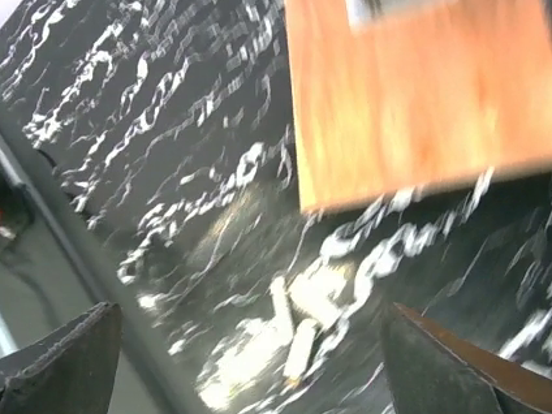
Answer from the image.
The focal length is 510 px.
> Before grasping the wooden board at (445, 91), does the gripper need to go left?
No.
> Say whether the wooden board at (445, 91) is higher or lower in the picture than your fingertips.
Higher.
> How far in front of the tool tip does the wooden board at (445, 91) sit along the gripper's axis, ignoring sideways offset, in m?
0.298 metres.
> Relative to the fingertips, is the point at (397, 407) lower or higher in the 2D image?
Lower.
